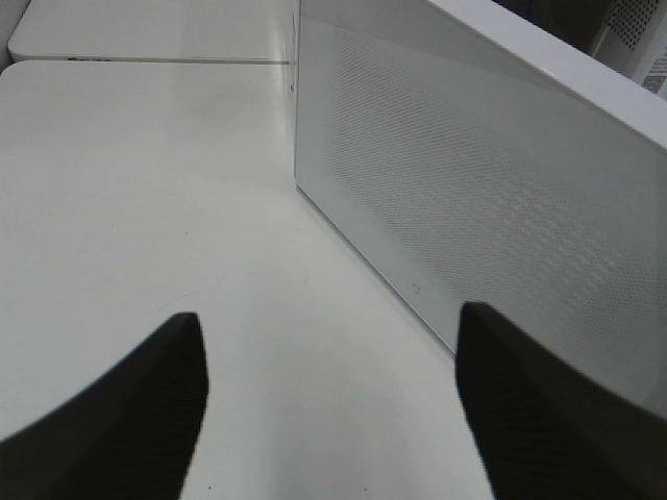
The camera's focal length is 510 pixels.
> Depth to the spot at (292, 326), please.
about 41.9 centimeters
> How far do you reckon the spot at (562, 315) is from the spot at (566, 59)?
about 13.6 centimeters
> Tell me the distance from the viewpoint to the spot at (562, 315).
about 28.6 centimeters
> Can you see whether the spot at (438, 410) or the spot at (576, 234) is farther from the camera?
the spot at (438, 410)
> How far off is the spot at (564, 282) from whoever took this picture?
about 27.4 centimeters
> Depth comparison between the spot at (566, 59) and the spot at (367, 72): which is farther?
the spot at (367, 72)
